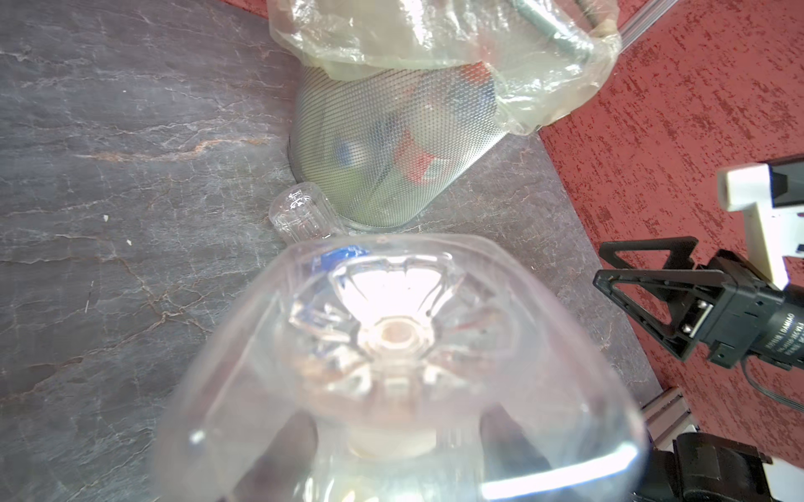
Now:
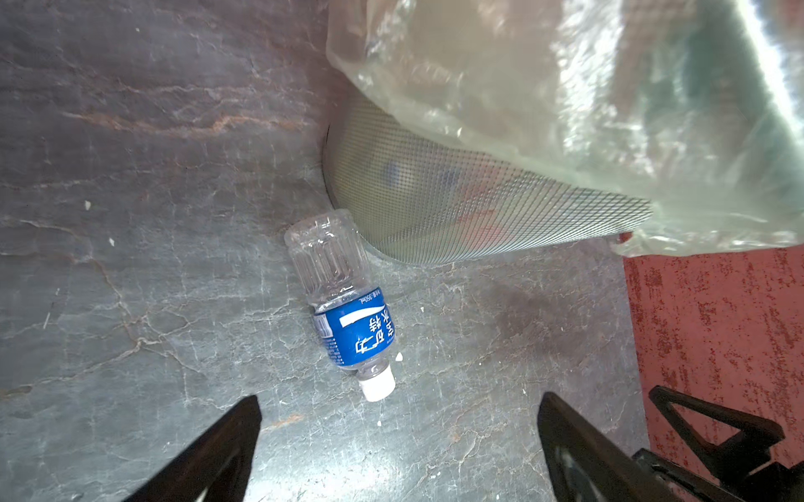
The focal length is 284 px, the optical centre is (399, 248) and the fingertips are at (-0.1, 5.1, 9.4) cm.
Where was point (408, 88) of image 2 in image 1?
[324, 38]
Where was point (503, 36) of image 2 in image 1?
out of view
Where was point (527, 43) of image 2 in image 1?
out of view
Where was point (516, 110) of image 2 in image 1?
[392, 34]
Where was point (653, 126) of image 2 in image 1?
[457, 10]
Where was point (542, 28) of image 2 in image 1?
out of view
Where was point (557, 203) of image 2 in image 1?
[449, 105]
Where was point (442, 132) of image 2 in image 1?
[353, 61]
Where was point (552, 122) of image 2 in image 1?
[410, 30]
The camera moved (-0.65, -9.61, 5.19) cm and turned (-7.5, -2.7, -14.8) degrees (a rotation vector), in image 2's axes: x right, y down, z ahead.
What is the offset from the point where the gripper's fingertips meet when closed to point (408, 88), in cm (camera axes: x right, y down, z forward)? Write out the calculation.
Same point in image 1: (324, 38)
Lens distortion: small, but non-square pixels can throw off triangulation
Depth by eye: about 10.8 cm
Right of the camera: about 0.3 cm
Down from the camera: about -5.7 cm
Offset = (right, down, depth) - fingertips = (0.3, -5.7, 10.8) - (-0.1, 5.1, 9.4) = (0.4, -10.8, 1.4) cm
Between the fingers? no
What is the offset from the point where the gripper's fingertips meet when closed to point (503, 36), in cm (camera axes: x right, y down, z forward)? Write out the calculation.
Same point in image 1: out of view, so can't triangulate
Depth by eye: about 8.6 cm
Right of the camera: about 3.2 cm
Down from the camera: about -6.1 cm
Offset = (right, down, depth) - fingertips = (3.2, -6.1, 8.6) - (-0.1, 5.1, 9.4) = (3.3, -11.2, -0.8) cm
Between the fingers? no
